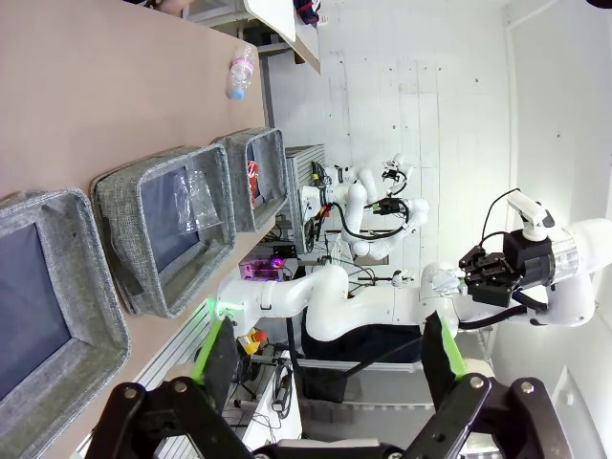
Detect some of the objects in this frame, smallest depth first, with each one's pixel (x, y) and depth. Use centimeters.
- gray fabric storage bin: [63, 333]; 34.9 cm
- gray fabric storage bin: [157, 270]; 55.5 cm
- clear plastic bag: [196, 210]; 67.6 cm
- clear plastic bottle: [242, 68]; 80.8 cm
- gray fabric storage bin: [265, 144]; 98.8 cm

